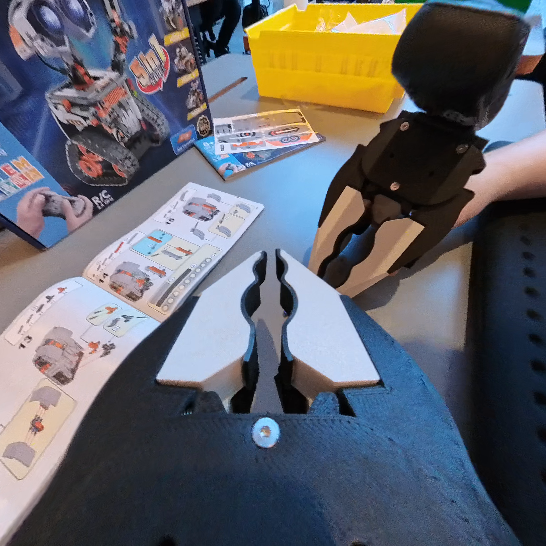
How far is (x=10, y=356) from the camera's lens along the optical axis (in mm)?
194

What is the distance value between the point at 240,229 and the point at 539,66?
100.1 centimetres

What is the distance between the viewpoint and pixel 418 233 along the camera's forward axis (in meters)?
0.17

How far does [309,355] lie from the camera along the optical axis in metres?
0.07

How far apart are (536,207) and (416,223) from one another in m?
0.19

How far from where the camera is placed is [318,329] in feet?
0.26

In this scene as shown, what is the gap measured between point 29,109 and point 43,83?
0.03 meters

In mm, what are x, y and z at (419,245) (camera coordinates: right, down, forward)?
(106, -20, 165)

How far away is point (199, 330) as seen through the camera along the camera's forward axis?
8.0cm

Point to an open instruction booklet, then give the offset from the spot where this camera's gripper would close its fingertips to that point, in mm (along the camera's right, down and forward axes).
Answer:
[177, 251], offset (-107, -10, 104)

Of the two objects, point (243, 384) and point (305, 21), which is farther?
point (305, 21)

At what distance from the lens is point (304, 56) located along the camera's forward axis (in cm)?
39.8

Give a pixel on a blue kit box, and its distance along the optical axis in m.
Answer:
[88, 103], 0.249 m

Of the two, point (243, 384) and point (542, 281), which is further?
point (542, 281)

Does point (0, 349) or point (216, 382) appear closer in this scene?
point (216, 382)

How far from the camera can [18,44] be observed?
0.19 meters

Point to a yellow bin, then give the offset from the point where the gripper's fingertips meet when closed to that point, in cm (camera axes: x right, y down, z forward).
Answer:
[322,68], offset (8.6, -34.3, 24.7)

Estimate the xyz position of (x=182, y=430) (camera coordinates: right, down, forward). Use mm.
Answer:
(-20, 35, 51)

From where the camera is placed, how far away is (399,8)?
43.3 cm

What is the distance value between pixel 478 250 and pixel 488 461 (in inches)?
7.21
